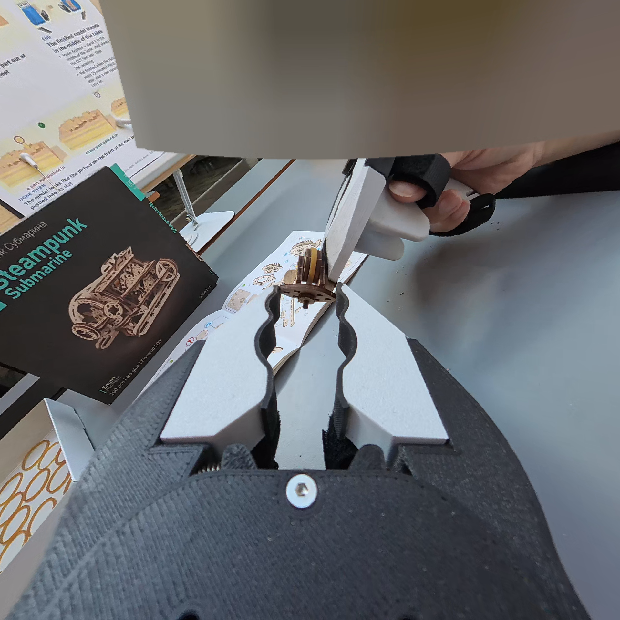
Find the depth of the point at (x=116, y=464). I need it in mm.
Around 58 mm.
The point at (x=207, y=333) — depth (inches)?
About 11.3 in from the camera.
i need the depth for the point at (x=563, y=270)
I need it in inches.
About 7.0 in from the camera.
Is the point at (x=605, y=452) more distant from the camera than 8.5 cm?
yes
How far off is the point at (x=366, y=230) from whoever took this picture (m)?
I'd estimate 0.183 m.
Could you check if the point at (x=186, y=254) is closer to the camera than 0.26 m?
no
